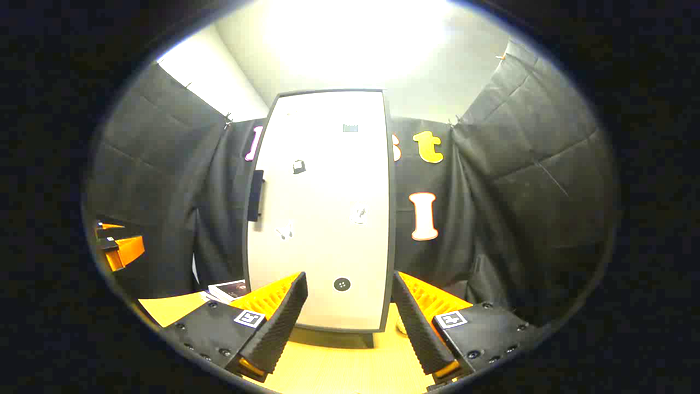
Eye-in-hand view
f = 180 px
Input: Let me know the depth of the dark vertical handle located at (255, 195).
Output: about 37.6 cm
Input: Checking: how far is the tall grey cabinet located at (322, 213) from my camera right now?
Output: about 37.5 cm
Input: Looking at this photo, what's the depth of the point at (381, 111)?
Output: about 43.0 cm
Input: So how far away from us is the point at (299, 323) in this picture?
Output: about 32.3 cm
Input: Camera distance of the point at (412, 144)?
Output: about 105.1 cm
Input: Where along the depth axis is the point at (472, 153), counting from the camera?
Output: about 58.0 cm
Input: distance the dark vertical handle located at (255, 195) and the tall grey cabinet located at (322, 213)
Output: about 17.5 cm
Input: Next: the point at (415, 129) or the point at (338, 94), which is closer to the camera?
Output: the point at (338, 94)
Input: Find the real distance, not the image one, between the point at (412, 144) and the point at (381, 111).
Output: about 71.0 cm
